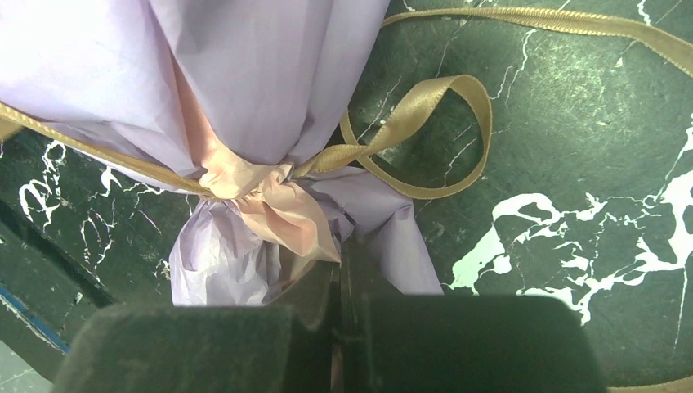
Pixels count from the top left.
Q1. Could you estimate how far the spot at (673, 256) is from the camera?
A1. 11.8 cm

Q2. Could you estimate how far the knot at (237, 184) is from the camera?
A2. 9.5 cm

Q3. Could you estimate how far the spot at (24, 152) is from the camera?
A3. 20.3 cm

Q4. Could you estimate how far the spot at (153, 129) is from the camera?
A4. 7.7 cm

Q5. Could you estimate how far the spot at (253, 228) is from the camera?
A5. 11.0 cm

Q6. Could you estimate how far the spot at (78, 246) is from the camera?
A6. 21.9 cm

